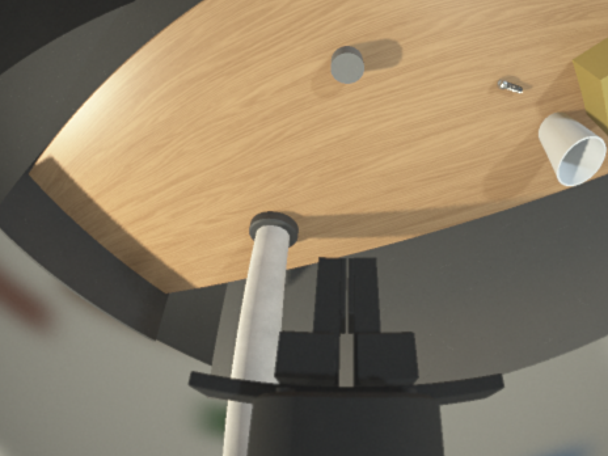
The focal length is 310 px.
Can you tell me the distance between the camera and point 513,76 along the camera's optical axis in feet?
0.981

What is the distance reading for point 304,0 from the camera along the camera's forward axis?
271 millimetres

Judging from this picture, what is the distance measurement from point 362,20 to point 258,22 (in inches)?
4.64

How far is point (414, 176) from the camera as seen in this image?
0.448m

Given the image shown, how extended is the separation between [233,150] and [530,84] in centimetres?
43.4

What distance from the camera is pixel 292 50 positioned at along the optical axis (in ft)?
1.044

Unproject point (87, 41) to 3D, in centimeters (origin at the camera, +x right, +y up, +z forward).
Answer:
(-104.1, 80.1, 100.0)

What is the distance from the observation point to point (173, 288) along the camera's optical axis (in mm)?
818

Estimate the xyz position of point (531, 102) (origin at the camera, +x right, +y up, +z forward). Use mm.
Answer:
(314, 170, 321)

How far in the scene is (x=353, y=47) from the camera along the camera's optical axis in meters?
0.306

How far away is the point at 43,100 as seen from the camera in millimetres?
1233

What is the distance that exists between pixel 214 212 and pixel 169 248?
192 mm

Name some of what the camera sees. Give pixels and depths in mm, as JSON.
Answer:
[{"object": "cup", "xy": [581, 157], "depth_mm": 320}, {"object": "cylinder", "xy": [347, 64], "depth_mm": 300}, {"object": "bolt", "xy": [509, 85], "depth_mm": 300}]

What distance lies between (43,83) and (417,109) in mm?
1886

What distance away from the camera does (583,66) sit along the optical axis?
0.237 meters
